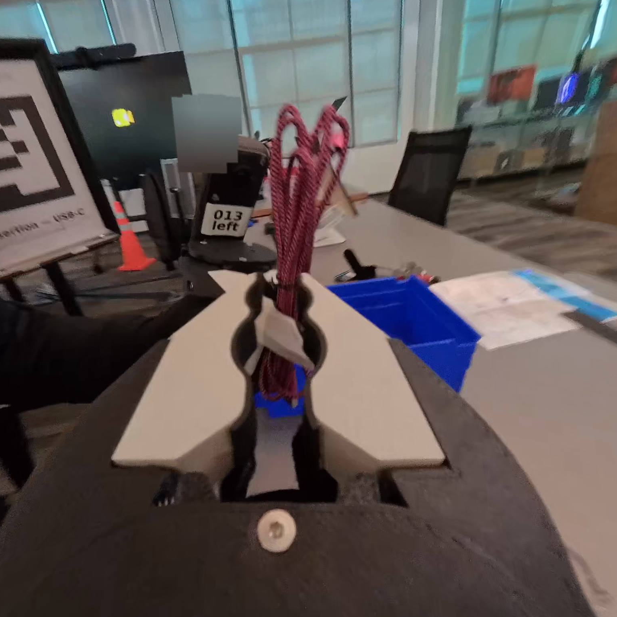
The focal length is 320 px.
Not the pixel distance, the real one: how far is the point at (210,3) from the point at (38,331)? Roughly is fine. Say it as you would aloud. Five hundred thirty-five centimetres.
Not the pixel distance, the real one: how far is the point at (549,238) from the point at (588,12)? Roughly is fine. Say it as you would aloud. Four hundred centimetres.
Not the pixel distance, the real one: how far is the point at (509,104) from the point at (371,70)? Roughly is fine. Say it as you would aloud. One hundred ninety-five centimetres.
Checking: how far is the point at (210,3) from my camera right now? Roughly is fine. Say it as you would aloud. Three hundred ninety-two centimetres.
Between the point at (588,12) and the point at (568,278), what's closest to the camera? The point at (568,278).
